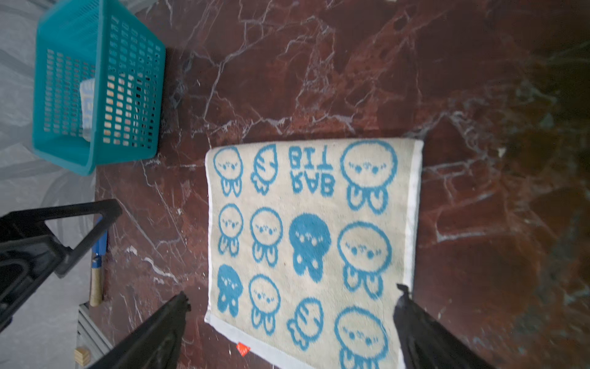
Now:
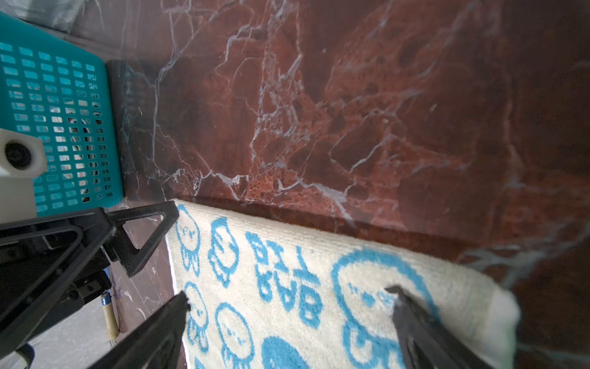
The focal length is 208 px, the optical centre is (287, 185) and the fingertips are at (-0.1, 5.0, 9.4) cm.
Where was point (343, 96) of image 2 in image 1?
[354, 71]
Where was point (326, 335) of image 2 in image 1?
[337, 197]
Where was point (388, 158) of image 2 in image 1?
[373, 98]
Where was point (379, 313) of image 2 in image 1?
[364, 174]
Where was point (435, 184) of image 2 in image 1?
[392, 107]
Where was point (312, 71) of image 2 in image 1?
[339, 60]
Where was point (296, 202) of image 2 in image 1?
[322, 128]
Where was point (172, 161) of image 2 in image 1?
[225, 116]
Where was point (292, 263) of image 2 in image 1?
[316, 161]
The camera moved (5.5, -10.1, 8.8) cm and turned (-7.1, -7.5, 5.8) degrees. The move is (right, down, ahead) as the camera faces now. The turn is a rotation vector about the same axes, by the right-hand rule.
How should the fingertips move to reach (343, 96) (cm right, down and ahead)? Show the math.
Match in image 1: (354, 71)
Lens distortion: small, but non-square pixels can throw off triangulation
Estimated depth ≈ 9.8 cm
Right of the camera ≈ 2.6 cm
Down from the camera ≈ -4.0 cm
From the fingertips = (right, down, depth) - fingertips = (2.6, -4.0, 9.8) - (-0.1, 5.0, 9.4) = (2.7, -9.0, 0.4) cm
Between the fingers? no
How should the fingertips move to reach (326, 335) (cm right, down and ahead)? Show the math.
Match in image 1: (337, 197)
Lens distortion: small
With the camera's turn undone = (337, 197) rotated by (7.1, 7.5, -5.8) degrees = (367, 164)
Parallax in y = 164 - 335 = -171 px
Pixels from centre = 164 - 185 = -21 px
Depth = (focal length · move down - pixels from centre · move ahead) / parallax = (208 · (-10.1) - (-21) · 8.8) / (-171) = (-2100.8 - (-184.8)) / (-171) = -1916 / (-171) = 11.2 cm
Right of the camera ≈ 2.1 cm
Down from the camera ≈ 7.5 cm
From the fingertips = (right, down, depth) - fingertips = (2.1, 7.5, 11.2) - (-0.1, 5.0, 9.4) = (2.2, 2.5, 1.8) cm
Between the fingers? no
